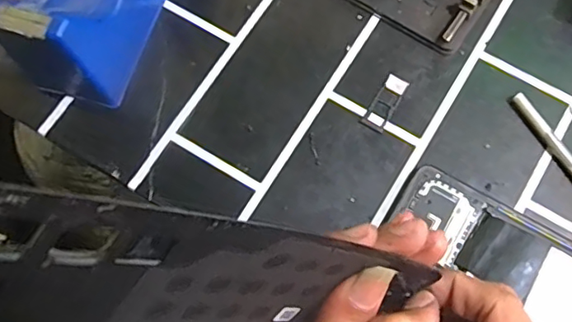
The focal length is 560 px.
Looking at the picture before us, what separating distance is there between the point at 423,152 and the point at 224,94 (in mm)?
133

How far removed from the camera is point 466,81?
13.95 inches

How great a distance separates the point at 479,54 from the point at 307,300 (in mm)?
227

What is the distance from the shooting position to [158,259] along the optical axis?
0.522 feet

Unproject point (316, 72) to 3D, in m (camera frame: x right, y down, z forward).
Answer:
(0.021, -0.058, 0.367)

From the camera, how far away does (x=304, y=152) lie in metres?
0.354

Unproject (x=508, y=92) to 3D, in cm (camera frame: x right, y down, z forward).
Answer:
(14.3, -4.4, 34.7)

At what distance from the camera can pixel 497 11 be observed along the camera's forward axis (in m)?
0.366

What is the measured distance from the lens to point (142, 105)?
1.229 ft

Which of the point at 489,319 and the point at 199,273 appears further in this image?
the point at 489,319

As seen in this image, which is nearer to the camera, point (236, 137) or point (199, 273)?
point (199, 273)

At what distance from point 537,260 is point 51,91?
12.46 inches

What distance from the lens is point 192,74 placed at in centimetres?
37.7

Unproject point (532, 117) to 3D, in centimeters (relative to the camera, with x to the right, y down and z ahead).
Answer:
(15.4, -2.7, 33.5)

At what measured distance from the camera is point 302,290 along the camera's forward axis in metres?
0.201

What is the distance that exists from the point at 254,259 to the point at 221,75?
21.9 cm

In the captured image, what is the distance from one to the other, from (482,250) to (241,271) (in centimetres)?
18.7

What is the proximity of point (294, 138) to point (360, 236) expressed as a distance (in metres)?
0.172

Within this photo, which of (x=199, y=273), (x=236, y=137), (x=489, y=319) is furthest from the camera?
(x=236, y=137)

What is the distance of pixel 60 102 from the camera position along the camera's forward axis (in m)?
0.379

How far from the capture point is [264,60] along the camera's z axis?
0.375 meters

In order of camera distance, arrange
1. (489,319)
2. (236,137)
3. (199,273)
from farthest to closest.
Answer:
1. (236,137)
2. (489,319)
3. (199,273)
